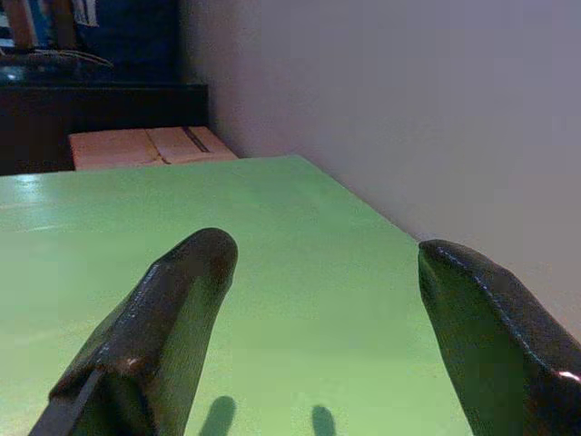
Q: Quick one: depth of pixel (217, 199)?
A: Approximately 44 centimetres
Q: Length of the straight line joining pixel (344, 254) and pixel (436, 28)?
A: Approximately 25 centimetres
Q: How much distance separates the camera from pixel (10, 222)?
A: Approximately 34 centimetres
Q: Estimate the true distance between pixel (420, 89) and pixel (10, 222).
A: Approximately 44 centimetres
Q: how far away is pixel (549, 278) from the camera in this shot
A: Approximately 32 centimetres
